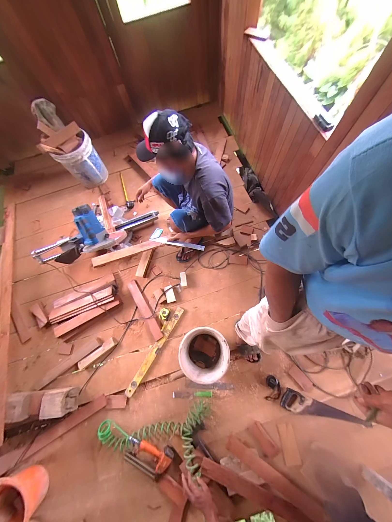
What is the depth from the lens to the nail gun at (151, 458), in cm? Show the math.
Edge pixels: (129, 438), (169, 466)
Physical span parallel to the image plane ≈ 28.2 cm
Span in pixels = √((169 - 129)² + (466 - 438)²) = 49 px
Focal length ≈ 190 px
Depth = focal length × physical span / span in pixels = 190 × 28.2 / 49 = 109.3 cm
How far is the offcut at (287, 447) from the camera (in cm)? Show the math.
Edge pixels: (283, 422), (294, 466)
Physical span parallel to the image plane ≈ 24.5 cm
Span in pixels = √((294 - 283)² + (466 - 422)²) = 45 px
Depth = focal length × physical span / span in pixels = 190 × 24.5 / 45 = 103.4 cm
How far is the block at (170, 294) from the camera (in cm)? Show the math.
Edge pixels: (167, 286), (172, 303)
Physical span parallel to the image plane ≈ 12.8 cm
Span in pixels = √((172 - 167)² + (303 - 286)²) = 18 px
Depth = focal length × physical span / span in pixels = 190 × 12.8 / 18 = 135.1 cm
